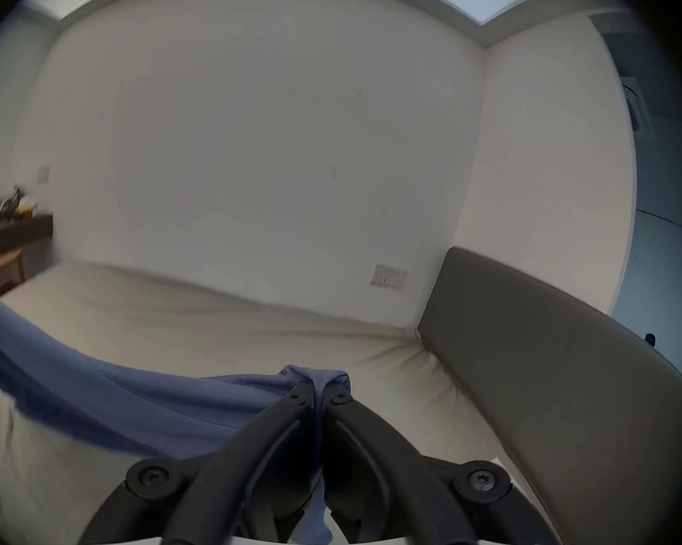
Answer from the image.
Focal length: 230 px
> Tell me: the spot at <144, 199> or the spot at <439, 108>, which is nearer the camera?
The spot at <144, 199>
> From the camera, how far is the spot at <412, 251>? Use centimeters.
111 centimeters
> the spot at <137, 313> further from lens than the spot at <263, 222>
Nope
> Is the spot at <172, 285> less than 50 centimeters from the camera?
Nope
